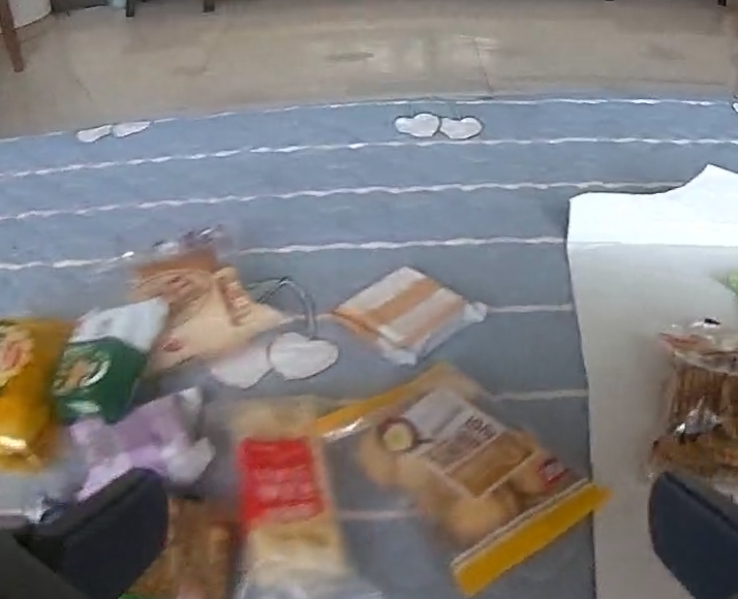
Input: I need to know which is nearer the camera, the surface at (11, 87) or the surface at (157, 360). Tell me briefly.
Output: That's the surface at (157, 360).
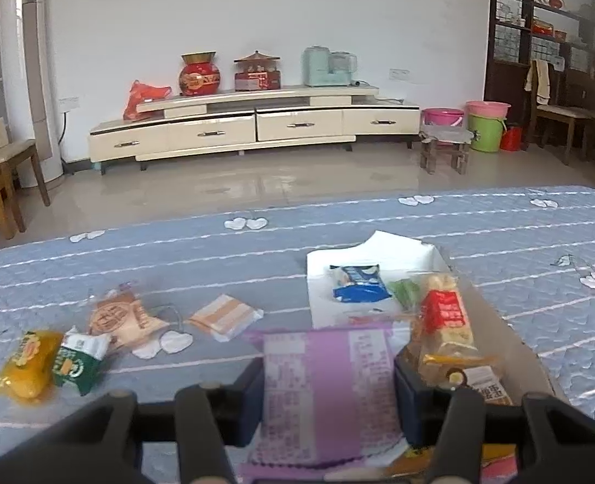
Input: I need to know which is nearer the camera, the surface at (220, 96) or the surface at (435, 359). Tell me briefly.
Output: That's the surface at (435, 359).
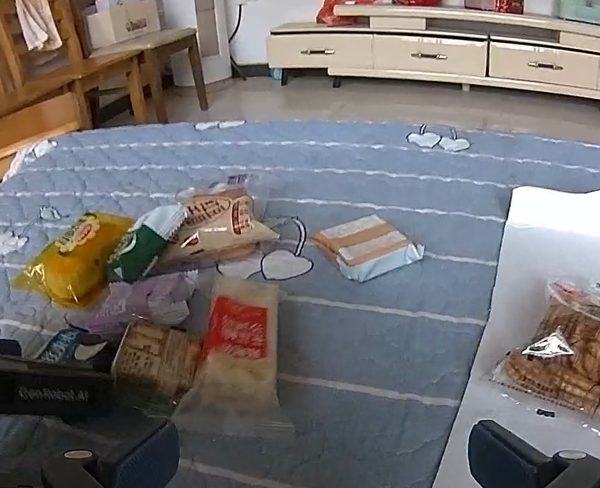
Input: I need to know which is nearer the camera, the surface at (370, 105) or the surface at (19, 220). Tell me briefly.
Output: That's the surface at (19, 220).
